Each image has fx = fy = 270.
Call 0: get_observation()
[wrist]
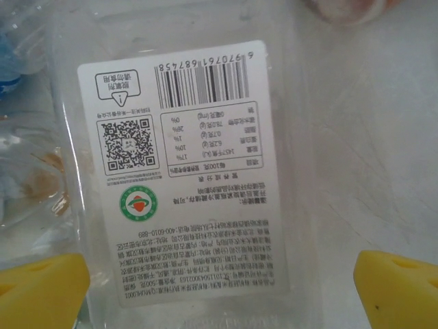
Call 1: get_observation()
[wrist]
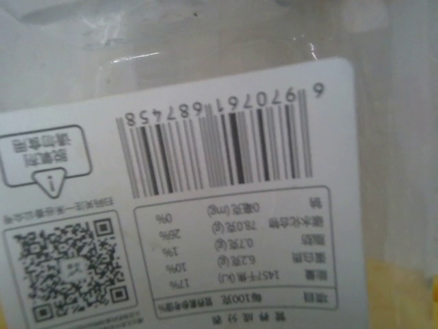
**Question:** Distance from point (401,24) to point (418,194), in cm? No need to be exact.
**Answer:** 6 centimetres

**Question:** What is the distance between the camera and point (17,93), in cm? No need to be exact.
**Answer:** 10 centimetres

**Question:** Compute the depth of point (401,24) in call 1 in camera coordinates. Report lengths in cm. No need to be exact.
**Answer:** 9 centimetres

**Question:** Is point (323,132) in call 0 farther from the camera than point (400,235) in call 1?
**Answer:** Yes

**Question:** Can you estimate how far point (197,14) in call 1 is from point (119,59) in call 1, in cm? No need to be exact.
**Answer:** 3 centimetres

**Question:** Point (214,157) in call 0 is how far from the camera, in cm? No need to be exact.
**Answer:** 9 centimetres

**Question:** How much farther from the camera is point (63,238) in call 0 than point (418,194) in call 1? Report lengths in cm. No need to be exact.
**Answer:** 5 centimetres

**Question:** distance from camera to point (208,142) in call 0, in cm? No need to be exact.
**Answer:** 9 centimetres

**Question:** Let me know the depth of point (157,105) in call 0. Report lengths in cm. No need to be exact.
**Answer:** 9 centimetres

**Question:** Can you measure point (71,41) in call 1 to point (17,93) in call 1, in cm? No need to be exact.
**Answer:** 3 centimetres

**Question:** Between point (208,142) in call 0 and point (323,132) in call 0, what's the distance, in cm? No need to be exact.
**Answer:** 8 centimetres

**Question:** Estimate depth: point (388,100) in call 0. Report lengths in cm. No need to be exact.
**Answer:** 14 centimetres

